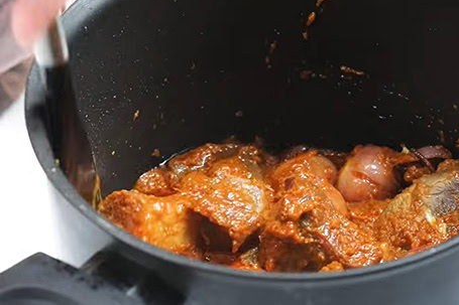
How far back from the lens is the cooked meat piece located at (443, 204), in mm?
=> 607 mm from the camera.
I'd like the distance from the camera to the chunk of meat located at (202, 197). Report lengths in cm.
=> 59.9 cm, roughly.
